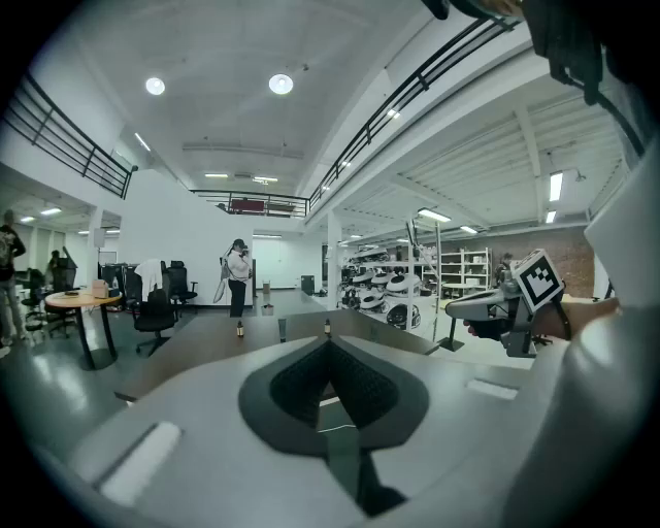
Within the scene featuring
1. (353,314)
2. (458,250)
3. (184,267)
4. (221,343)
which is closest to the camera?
(221,343)

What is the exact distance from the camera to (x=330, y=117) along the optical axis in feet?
12.046

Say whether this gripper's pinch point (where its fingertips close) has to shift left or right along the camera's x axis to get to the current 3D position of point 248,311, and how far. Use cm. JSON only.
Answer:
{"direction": "left", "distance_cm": 188.0}

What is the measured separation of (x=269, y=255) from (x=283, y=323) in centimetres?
551.0

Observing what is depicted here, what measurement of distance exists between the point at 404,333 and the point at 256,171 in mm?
8745

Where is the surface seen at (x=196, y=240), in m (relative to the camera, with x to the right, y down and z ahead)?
(-3.117, -0.491, 3.016)

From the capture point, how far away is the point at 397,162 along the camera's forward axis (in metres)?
1.602

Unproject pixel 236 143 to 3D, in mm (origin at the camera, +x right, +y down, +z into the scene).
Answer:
(-3634, -4674, 4758)

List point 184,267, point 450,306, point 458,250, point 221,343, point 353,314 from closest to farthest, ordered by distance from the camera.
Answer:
point 450,306, point 221,343, point 353,314, point 184,267, point 458,250

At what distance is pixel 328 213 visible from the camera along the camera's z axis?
3535 mm

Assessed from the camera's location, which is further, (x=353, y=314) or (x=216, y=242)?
(x=216, y=242)

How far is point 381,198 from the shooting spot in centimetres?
318.5

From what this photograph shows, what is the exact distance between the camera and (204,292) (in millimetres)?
3082

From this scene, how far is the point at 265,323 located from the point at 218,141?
7.253 metres

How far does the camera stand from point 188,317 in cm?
241.6

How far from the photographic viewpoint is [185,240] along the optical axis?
9.454 feet

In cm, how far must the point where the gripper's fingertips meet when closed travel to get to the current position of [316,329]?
81.0

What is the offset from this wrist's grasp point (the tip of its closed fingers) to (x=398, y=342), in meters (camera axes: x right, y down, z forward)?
(0.322, 0.331, 0.539)

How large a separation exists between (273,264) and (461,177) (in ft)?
19.795

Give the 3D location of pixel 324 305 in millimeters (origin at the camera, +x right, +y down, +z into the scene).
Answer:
(-115, 1228, 4211)

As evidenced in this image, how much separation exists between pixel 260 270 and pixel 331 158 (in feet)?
16.163

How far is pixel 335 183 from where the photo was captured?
2932 mm

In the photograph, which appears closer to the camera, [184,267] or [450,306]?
[450,306]

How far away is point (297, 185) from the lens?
26.419 feet

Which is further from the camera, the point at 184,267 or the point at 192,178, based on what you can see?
the point at 192,178

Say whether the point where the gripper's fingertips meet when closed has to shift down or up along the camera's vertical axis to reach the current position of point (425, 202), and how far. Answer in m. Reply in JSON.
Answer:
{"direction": "up", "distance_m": 1.407}

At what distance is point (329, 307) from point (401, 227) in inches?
95.87
